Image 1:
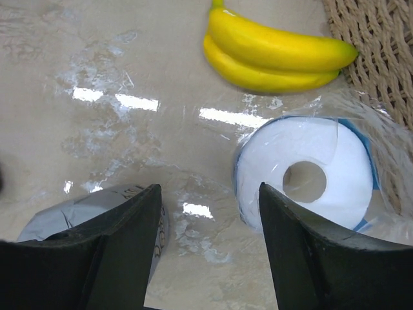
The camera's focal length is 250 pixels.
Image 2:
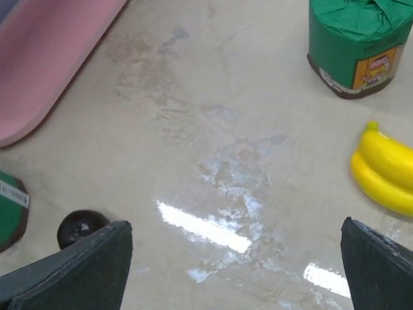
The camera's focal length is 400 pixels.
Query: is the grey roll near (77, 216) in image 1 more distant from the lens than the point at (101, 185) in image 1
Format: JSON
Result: {"value": false}
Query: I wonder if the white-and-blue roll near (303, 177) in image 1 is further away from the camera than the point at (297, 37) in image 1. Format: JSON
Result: {"value": false}
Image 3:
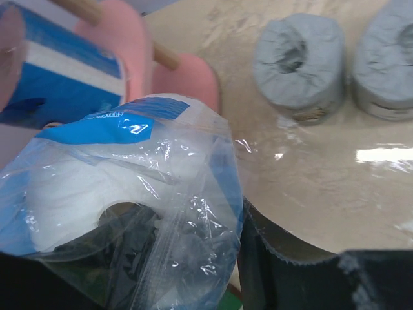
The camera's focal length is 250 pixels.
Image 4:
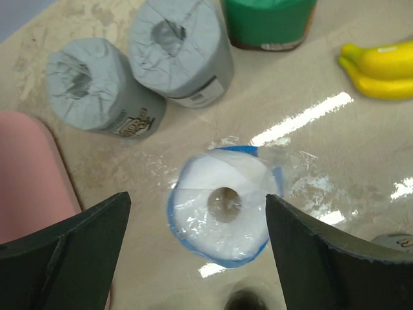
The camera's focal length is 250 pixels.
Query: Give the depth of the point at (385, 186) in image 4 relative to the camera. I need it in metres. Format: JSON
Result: {"value_m": 0.308}
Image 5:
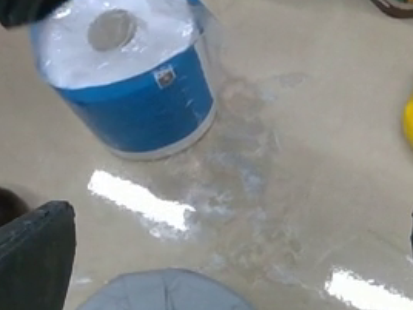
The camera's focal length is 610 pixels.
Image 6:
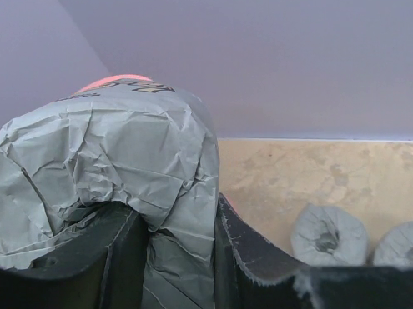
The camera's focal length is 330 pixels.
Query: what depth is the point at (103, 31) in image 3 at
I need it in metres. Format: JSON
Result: {"value_m": 0.323}
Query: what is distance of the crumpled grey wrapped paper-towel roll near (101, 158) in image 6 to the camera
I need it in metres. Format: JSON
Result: {"value_m": 0.108}
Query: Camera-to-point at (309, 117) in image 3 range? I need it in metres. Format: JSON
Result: {"value_m": 0.328}
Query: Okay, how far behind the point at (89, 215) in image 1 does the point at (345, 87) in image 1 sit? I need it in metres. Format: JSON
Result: {"value_m": 0.096}
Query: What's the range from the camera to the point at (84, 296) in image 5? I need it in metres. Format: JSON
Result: {"value_m": 0.457}
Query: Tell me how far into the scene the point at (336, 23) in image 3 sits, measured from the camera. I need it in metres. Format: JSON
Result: {"value_m": 0.262}
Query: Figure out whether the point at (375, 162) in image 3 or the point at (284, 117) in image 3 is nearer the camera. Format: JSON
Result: {"value": "point at (375, 162) in image 3"}
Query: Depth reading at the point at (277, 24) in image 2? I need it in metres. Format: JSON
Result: {"value_m": 0.580}
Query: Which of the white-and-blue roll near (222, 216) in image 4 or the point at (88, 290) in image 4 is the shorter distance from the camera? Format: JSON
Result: {"value": "point at (88, 290) in image 4"}
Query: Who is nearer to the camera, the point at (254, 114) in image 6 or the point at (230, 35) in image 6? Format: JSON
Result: {"value": "point at (230, 35) in image 6"}
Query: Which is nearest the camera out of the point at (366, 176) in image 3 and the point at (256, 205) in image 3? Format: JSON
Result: {"value": "point at (366, 176) in image 3"}
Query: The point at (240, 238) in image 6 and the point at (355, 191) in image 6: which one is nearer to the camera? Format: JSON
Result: {"value": "point at (240, 238) in image 6"}
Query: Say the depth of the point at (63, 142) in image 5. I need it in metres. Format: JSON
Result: {"value_m": 0.510}
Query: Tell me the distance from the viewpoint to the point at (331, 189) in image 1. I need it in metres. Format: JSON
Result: {"value_m": 0.195}
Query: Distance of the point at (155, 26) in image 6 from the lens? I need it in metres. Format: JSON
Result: {"value_m": 0.530}
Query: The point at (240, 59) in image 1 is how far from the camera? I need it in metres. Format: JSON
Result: {"value_m": 0.259}
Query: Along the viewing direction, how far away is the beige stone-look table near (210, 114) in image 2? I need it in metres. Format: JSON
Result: {"value_m": 0.538}
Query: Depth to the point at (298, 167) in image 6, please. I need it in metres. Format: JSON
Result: {"value_m": 0.657}
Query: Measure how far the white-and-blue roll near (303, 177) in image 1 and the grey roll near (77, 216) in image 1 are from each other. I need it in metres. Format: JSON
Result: {"value_m": 0.183}
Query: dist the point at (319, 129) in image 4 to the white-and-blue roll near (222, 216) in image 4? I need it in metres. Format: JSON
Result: {"value_m": 0.179}
